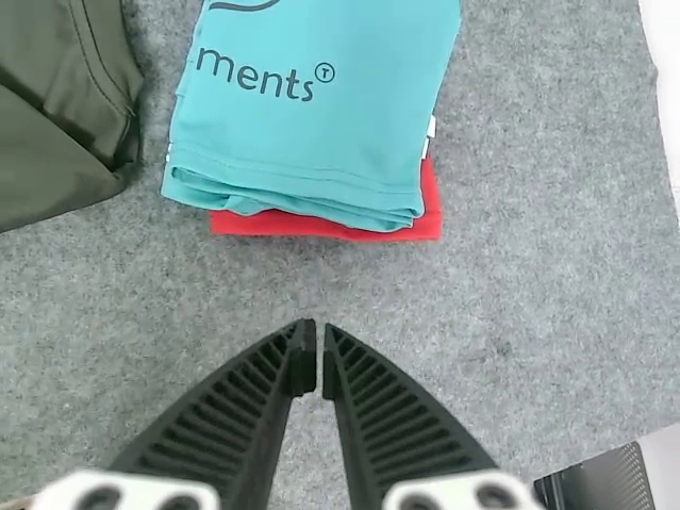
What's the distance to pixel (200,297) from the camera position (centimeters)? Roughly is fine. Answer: 29
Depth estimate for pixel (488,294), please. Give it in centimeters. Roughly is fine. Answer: 35
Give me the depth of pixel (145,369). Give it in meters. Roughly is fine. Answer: 0.28
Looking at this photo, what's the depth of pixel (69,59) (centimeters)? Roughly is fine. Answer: 27
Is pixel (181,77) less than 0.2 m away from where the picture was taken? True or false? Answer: false
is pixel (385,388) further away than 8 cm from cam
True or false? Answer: true
